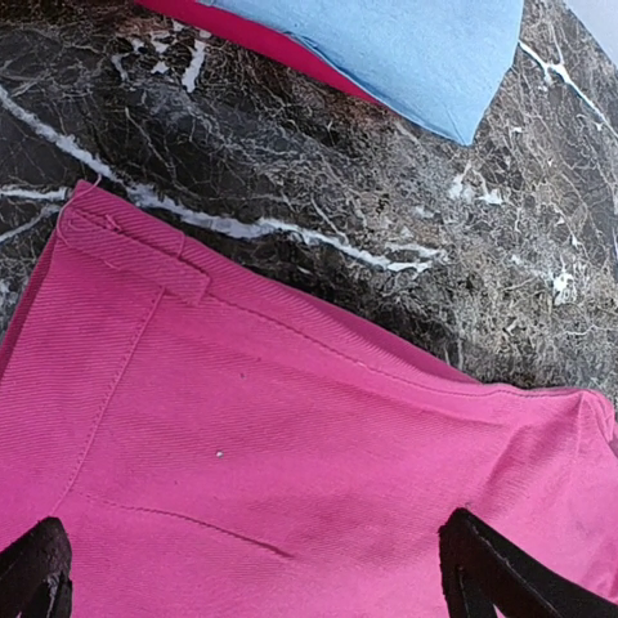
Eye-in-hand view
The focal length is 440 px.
**hmm, the light blue cloth at <433, 58>... left of my hand or right? Use a full sentence.**
Relative to my fingers, the light blue cloth at <433, 58> is on my right.

**fingertips to the pink cloth at <241, 451>, forward component along the approach axis only? Use a full sentence.**
Projected onto the approach axis, the distance from the fingertips to the pink cloth at <241, 451> comes to 3.1 inches.

**How much further along its pointing direction must the tool tip go to reach the level of the light blue cloth at <433, 58>? Use a full sentence.**
Depth-wise, along the approach, the light blue cloth at <433, 58> lies in front of the fingers by 4.4 inches.

**Determine the left-right offset of the pink cloth at <241, 451> from the fingertips. Use a full sentence.**
With respect to the gripper tips, the lateral displacement of the pink cloth at <241, 451> is 0.2 inches to the left.

